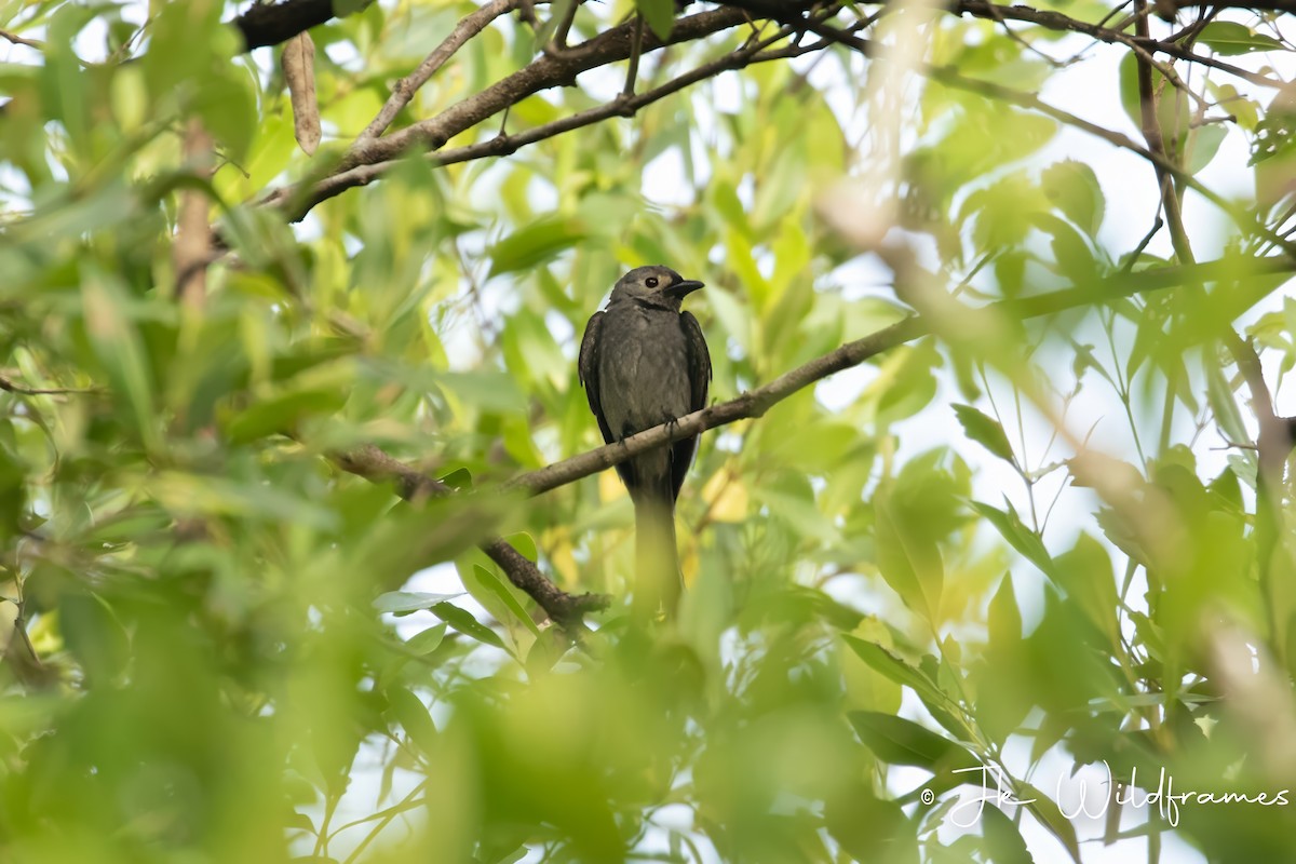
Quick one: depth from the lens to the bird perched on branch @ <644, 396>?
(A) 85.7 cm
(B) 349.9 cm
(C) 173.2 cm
(A) 85.7 cm
